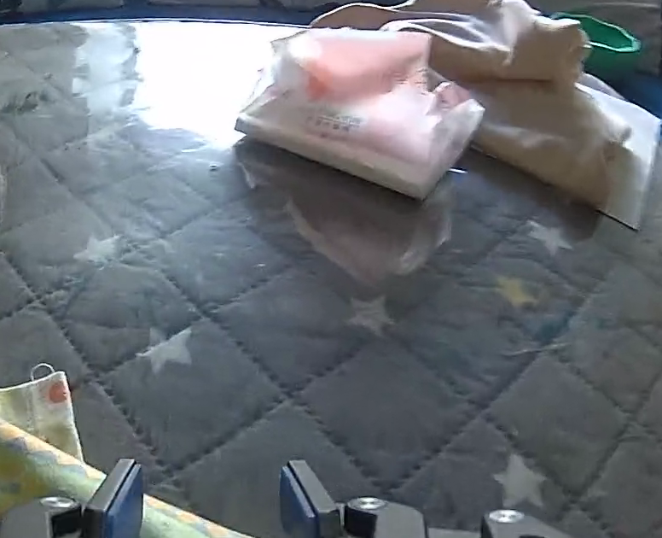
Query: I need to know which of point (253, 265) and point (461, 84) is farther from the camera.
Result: Point (461, 84)
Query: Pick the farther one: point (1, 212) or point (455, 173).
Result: Point (455, 173)
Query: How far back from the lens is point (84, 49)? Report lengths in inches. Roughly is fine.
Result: 19 in
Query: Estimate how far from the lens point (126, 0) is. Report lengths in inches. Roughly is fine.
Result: 62 in
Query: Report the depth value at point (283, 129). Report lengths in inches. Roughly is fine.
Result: 14 in
